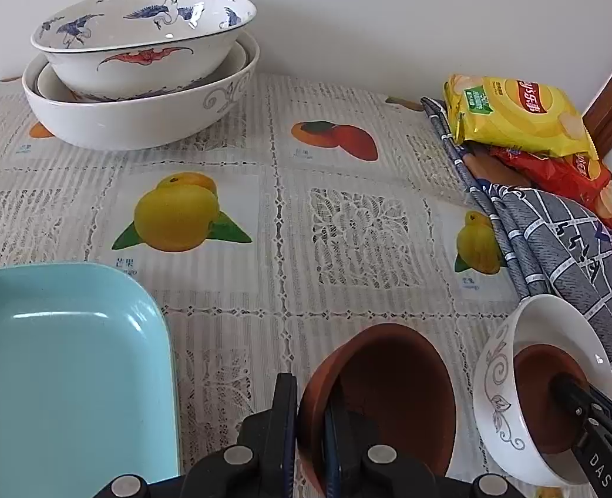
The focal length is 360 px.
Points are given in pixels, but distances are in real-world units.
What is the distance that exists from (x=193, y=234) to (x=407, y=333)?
0.499 ft

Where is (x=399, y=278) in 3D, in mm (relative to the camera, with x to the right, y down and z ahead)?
(65, 20, 246)

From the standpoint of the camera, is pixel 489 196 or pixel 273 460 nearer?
pixel 273 460

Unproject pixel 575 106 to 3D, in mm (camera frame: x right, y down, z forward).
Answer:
(467, -269, 468)

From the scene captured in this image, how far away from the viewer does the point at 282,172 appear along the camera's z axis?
27.5 cm

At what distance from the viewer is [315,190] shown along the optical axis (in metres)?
0.271

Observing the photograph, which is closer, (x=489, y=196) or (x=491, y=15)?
(x=489, y=196)

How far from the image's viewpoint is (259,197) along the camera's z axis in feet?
0.831

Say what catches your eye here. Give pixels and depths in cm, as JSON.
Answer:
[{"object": "blue plate", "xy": [36, 384], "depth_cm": 13.6}, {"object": "brown bowl", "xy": [388, 401], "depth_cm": 12.8}, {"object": "worktop", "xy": [347, 231], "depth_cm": 25.8}]

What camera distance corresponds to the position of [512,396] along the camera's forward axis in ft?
0.477

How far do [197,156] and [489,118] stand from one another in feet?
0.964

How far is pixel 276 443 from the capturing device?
2.92 inches

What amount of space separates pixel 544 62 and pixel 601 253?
12.09 inches

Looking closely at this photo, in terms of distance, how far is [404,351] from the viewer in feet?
0.411

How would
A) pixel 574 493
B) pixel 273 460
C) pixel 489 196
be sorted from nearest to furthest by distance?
pixel 273 460 < pixel 574 493 < pixel 489 196

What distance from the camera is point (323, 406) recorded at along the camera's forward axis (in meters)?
0.093

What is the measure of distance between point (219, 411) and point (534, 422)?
182 millimetres

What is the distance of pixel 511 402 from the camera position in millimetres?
145
